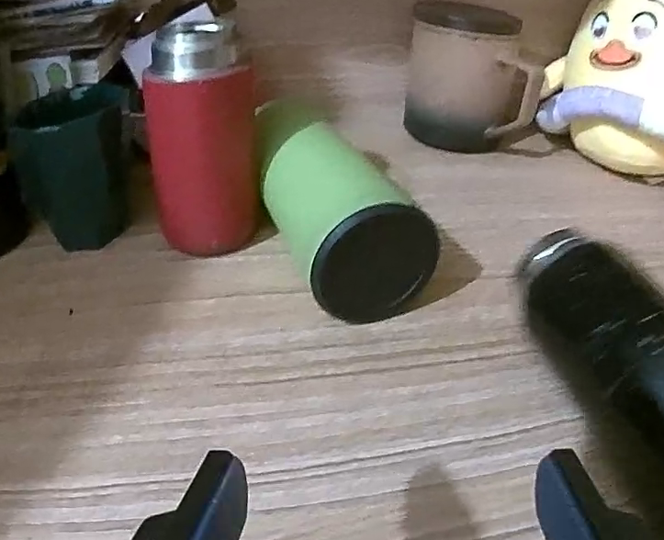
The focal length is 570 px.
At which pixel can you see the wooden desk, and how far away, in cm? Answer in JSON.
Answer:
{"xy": [117, 405], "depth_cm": 23.2}

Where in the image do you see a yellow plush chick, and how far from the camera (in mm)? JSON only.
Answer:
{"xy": [651, 93], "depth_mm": 370}

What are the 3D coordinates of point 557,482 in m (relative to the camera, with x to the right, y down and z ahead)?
(0.043, 0.041, 0.098)

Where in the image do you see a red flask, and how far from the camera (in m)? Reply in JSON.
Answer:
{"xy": [195, 148], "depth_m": 0.284}

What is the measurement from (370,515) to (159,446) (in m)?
0.090

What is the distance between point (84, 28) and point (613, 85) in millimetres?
389

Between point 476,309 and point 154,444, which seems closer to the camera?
point 154,444

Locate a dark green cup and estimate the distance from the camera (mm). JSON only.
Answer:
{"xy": [71, 166], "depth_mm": 289}

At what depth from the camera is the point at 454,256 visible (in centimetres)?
33.1

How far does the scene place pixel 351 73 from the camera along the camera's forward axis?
0.489 m

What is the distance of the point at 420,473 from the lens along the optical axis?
0.206 m

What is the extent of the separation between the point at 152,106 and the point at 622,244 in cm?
30.9

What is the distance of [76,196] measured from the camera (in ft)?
0.995

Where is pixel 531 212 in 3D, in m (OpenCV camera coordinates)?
(0.140, -0.042, 0.381)

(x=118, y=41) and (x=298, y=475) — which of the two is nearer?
(x=298, y=475)

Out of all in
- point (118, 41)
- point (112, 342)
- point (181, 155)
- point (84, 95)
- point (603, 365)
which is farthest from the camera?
point (118, 41)

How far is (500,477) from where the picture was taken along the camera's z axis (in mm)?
203

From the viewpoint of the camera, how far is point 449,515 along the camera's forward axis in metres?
0.190

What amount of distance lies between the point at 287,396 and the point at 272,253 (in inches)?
4.43

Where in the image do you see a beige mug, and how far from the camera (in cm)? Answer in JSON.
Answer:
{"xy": [467, 79], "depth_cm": 41.3}

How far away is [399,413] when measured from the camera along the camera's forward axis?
0.232 meters

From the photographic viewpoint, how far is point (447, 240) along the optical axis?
346 mm
